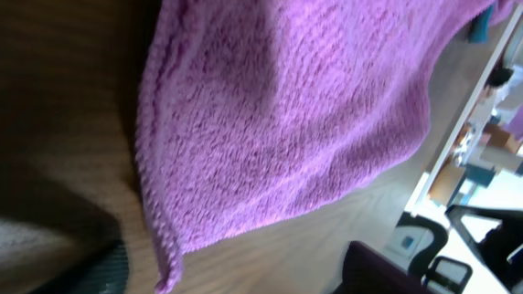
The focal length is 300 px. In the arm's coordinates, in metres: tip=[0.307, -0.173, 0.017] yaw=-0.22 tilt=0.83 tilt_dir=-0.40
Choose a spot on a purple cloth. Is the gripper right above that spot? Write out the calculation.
Purple cloth: pixel (283, 105)
Where the gripper would land: (178, 214)
Error right in the image: about 0.060 m
Error up in the image: about 0.024 m
Image right, in the arm's axes = (cos(yaw), sin(yaw)) = (cos(-0.22), sin(-0.22)) = (0.976, -0.218)
Image up, in the arm's axes = (-sin(yaw), cos(yaw)) = (0.218, 0.976)
Move = error right * image right + error up * image up = 0.060 * (0.976, -0.218) + 0.024 * (0.218, 0.976) = (0.064, 0.010) m
Goal = tip + move = (0.307, -0.173) + (0.064, 0.010) = (0.371, -0.163) m
Distance to move = sqrt(0.064^2 + 0.010^2) = 0.065 m
Lined up (within 0.02 m)? 0.065 >= 0.02, so no
